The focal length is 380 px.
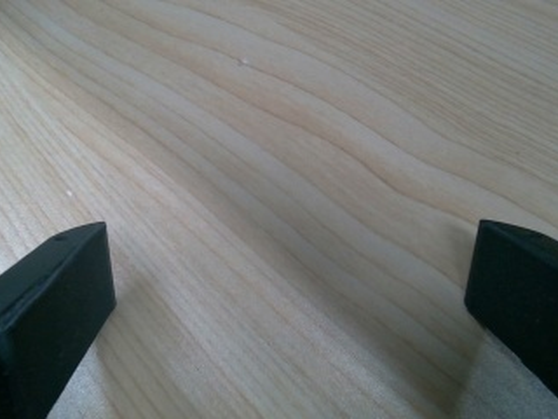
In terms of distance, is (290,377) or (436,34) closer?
(290,377)

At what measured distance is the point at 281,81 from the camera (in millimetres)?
107

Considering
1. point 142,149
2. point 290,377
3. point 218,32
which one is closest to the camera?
point 290,377

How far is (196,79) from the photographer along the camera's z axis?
105 millimetres

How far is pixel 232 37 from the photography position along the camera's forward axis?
0.374 feet

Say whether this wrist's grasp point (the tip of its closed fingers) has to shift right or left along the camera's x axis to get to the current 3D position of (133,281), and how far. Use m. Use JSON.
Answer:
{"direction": "left", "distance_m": 0.031}

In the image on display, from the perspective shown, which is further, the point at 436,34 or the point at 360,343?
the point at 436,34

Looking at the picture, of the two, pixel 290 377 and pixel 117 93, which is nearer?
pixel 290 377

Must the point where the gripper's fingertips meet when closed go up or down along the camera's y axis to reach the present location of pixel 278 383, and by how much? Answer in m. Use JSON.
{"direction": "down", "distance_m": 0.026}

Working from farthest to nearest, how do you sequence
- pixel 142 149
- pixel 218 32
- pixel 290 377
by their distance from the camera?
pixel 218 32
pixel 142 149
pixel 290 377

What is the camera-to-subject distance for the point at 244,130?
0.097 metres

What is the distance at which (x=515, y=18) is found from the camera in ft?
0.420

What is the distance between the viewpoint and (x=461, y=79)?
113 millimetres

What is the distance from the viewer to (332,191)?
0.091m

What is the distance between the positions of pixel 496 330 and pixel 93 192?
0.285ft

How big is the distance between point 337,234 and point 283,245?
12 millimetres

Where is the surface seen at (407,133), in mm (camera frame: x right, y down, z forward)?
(33, -20, 101)

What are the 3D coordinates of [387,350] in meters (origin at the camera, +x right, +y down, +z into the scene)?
(0.021, 0.027, 0.075)

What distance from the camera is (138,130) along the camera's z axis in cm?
9.5

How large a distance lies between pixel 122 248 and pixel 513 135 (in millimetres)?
103

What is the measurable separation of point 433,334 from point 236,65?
85 millimetres

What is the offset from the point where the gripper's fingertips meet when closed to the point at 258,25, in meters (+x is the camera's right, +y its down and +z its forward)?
(-0.007, -0.064, 0.005)

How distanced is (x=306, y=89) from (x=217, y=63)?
27 mm

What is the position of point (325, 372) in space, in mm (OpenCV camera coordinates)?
(9, 31, 72)

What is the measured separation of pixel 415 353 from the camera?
7.5cm

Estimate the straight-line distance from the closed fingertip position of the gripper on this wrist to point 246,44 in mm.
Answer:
57
